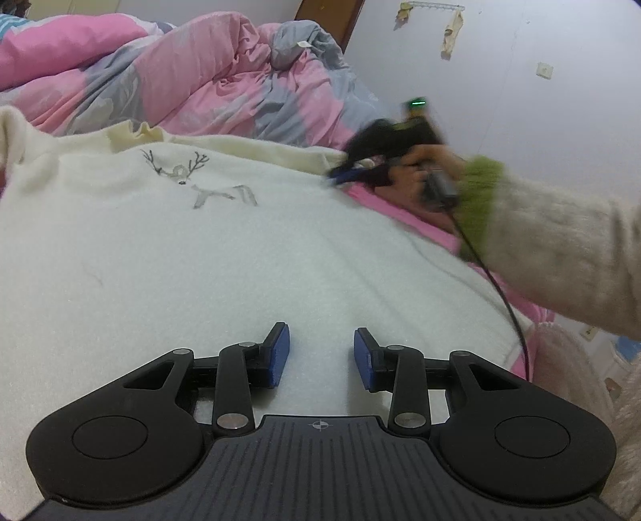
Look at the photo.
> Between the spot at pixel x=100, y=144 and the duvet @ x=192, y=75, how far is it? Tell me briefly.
Between the duvet @ x=192, y=75 and the spot at pixel x=100, y=144, the distance is 23.4 cm.
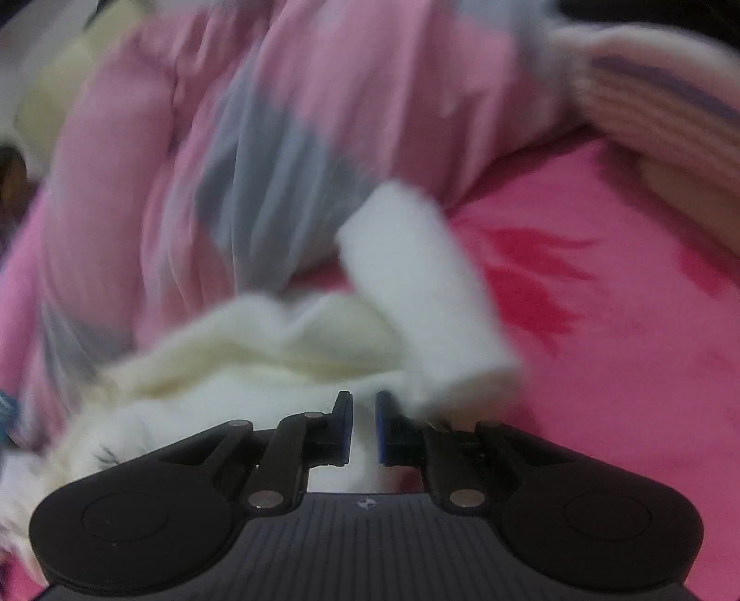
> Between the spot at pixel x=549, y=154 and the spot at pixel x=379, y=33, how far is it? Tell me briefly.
Between the spot at pixel x=379, y=33 and the spot at pixel x=549, y=154, the distance is 17.0 cm.
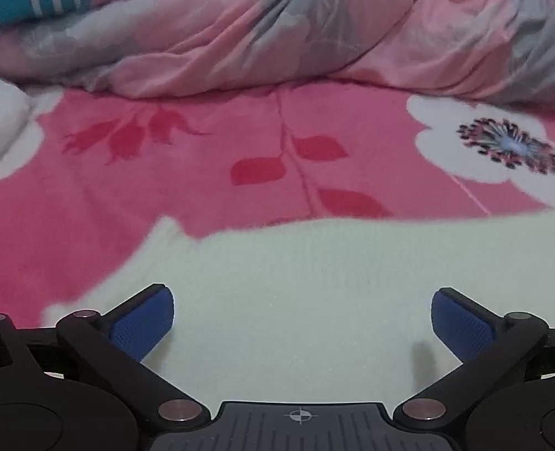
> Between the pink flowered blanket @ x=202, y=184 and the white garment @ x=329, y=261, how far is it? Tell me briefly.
Between the white garment @ x=329, y=261 and the pink flowered blanket @ x=202, y=184, the distance is 14.1 cm.
